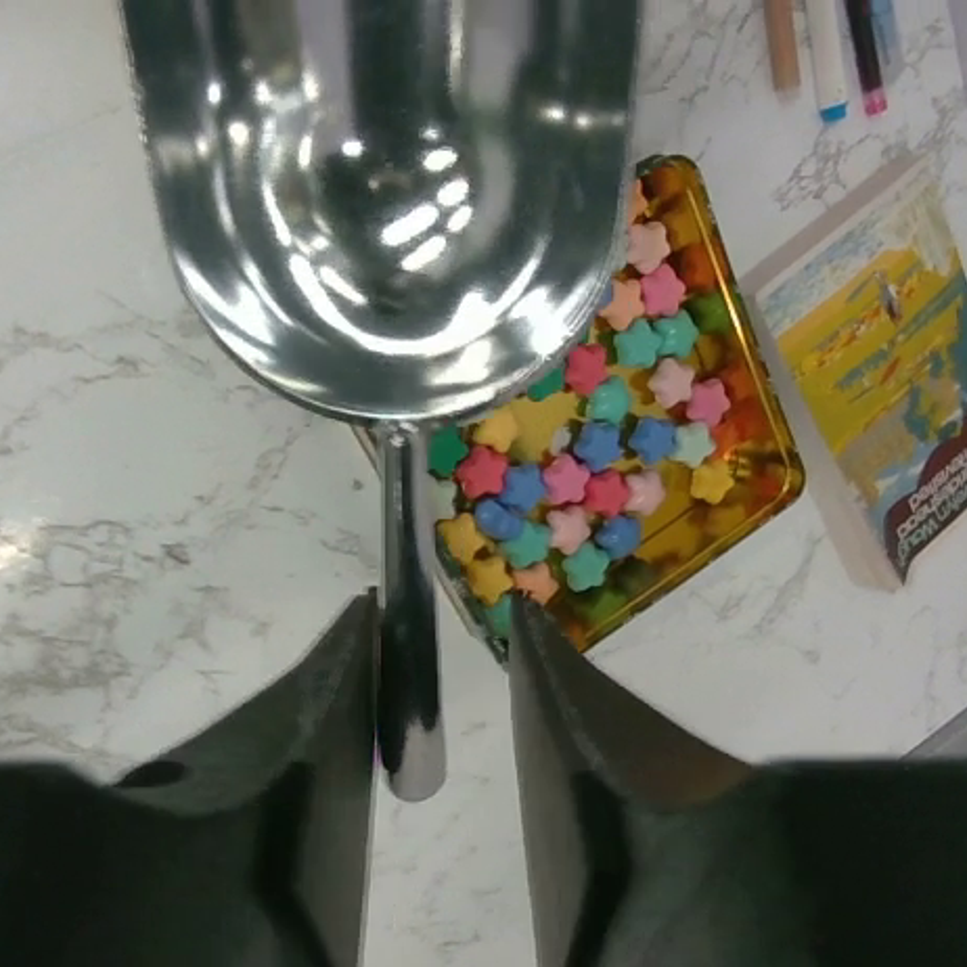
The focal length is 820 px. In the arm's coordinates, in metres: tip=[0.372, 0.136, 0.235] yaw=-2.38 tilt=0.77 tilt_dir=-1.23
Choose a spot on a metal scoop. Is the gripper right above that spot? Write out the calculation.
Metal scoop: pixel (388, 176)
Going straight down, the gripper lands at: (262, 469)
Gap right in the picture ≈ -0.012 m, ignoring height (the point only appears right of the landing spot because of the viewpoint)
Gap up in the picture ≈ 0.075 m
Picture right, in the arm's axes = (cos(yaw), sin(yaw)) = (cos(-2.38), sin(-2.38)) = (-0.724, -0.690)
Picture up, in the arm's axes = (-sin(yaw), cos(yaw)) = (0.690, -0.724)
Move = gap right · picture right + gap up · picture up = -0.012 · (-0.724, -0.690) + 0.075 · (0.690, -0.724) = (0.060, -0.046) m
New position = tip + move = (0.372, 0.136) + (0.060, -0.046) = (0.432, 0.090) m
Distance to move = √(0.060² + (-0.046)²) = 0.076 m
Lined up (within 0.02 m)? 0.076 ≥ 0.02, so no
